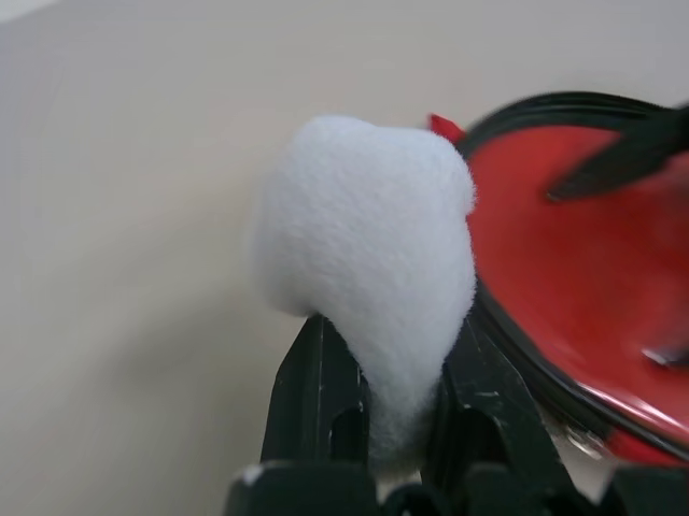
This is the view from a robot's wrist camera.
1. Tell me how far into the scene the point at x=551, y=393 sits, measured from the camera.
Estimated at 145mm.
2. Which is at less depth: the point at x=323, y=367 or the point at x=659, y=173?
The point at x=323, y=367 is the nearer one.
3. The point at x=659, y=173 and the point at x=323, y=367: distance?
About 187mm apart.
